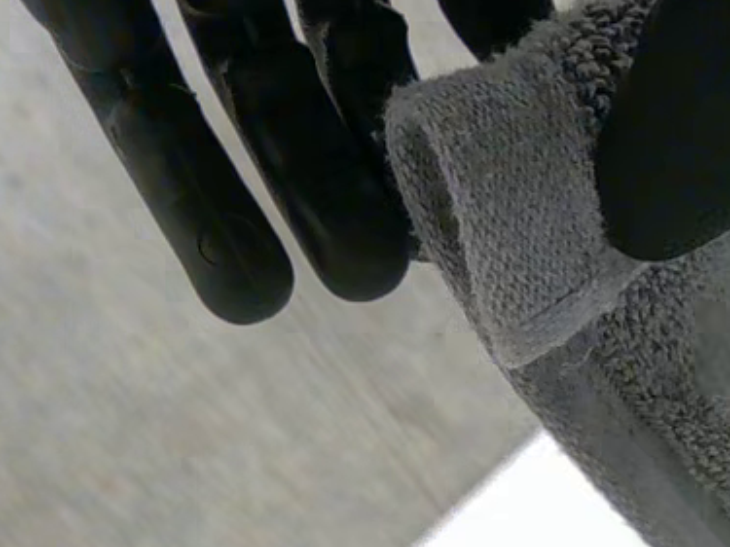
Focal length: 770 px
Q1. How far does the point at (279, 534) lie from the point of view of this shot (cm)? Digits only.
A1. 71.0

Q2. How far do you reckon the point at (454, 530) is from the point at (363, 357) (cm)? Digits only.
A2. 18.8

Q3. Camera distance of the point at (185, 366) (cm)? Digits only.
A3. 70.7

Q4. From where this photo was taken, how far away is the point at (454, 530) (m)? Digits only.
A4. 0.710

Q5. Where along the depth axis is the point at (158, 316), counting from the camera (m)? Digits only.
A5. 0.707

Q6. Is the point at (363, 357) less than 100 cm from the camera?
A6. Yep.

